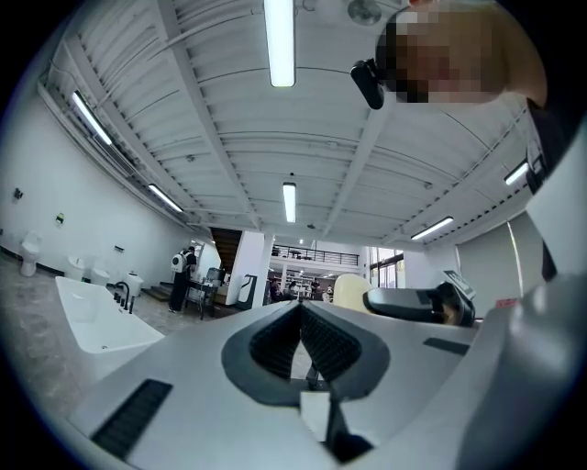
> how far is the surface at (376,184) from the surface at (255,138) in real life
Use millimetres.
My estimate is 1955 mm.
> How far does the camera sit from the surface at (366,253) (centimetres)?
About 591.9 cm from the camera.
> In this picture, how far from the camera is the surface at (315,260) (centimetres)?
576.2 cm from the camera.
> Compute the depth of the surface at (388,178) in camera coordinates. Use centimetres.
That's 184.5 cm.
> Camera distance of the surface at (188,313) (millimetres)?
I'd say 2707 mm.
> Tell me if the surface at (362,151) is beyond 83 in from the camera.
No
